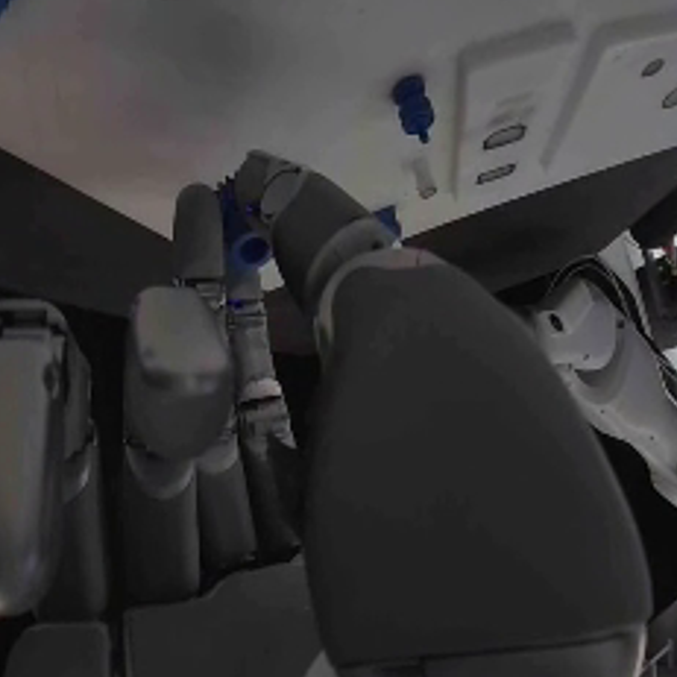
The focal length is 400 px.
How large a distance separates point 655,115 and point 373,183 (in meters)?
0.189

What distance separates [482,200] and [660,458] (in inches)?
19.17

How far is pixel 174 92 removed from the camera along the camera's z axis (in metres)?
0.115

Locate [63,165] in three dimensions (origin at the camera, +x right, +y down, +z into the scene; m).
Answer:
(-0.106, -0.053, 0.124)

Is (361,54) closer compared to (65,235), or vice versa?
(361,54)

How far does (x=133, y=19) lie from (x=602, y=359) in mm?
541

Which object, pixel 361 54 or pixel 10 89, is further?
pixel 361 54

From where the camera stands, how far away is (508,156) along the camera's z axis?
0.204 meters

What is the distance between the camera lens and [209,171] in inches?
6.33

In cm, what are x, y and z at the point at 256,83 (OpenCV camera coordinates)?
(-2.8, -7.2, 12.5)

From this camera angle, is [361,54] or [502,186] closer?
[361,54]

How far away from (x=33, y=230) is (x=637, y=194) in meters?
0.535

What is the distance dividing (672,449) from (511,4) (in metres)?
0.596

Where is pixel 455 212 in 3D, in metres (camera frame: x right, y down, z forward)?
(0.088, -0.075, 0.281)

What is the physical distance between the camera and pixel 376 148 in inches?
7.23

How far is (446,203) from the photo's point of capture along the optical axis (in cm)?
26.3

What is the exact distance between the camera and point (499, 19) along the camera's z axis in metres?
0.120

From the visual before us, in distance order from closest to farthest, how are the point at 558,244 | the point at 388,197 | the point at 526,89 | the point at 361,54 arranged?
the point at 361,54, the point at 526,89, the point at 388,197, the point at 558,244

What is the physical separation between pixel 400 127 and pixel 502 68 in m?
0.052

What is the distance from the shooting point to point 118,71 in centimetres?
9.9

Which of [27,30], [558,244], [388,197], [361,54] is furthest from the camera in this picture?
[558,244]

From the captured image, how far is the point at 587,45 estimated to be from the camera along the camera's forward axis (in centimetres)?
13.6

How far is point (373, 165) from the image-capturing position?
0.647 ft
